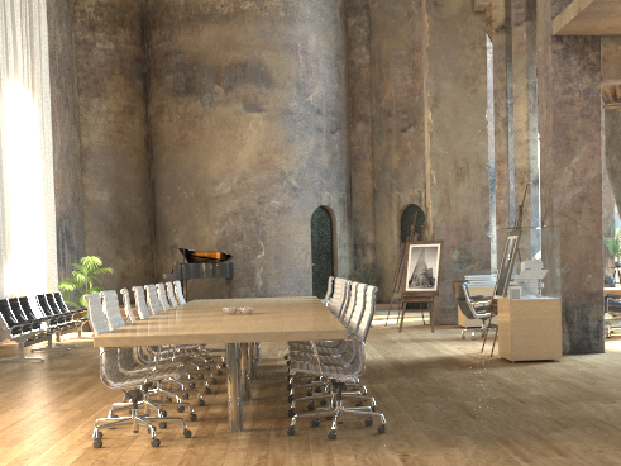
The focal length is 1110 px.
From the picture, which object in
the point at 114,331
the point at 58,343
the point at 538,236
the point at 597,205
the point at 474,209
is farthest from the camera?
the point at 538,236

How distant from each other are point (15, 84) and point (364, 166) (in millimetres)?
10956

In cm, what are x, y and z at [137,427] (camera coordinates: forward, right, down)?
(768, -119, 134)

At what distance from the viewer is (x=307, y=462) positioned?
657cm

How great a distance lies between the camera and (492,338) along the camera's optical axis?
16481 mm

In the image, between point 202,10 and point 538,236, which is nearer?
point 202,10

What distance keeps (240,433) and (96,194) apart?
65.3ft

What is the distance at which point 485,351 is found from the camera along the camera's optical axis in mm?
14217

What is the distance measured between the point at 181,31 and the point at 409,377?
1771cm

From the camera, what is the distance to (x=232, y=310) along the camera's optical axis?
32.1ft

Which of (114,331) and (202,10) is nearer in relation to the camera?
(114,331)

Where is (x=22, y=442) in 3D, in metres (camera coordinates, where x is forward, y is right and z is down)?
(7.82, -2.00, 1.46)

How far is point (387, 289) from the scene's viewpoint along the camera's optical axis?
92.2 ft

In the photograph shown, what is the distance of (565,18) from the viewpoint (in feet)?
41.9

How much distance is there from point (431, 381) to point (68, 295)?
15243mm

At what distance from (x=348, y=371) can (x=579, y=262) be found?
6470mm

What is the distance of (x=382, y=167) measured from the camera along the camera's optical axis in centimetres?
2828

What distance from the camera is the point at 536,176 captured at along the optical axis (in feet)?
64.5

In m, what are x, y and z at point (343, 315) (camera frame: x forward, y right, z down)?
(10.29, 0.31, 0.77)

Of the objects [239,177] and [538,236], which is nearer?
[239,177]

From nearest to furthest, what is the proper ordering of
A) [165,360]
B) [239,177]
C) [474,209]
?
[165,360], [474,209], [239,177]

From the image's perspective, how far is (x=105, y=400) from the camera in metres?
10.2

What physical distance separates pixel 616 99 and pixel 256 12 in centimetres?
1123
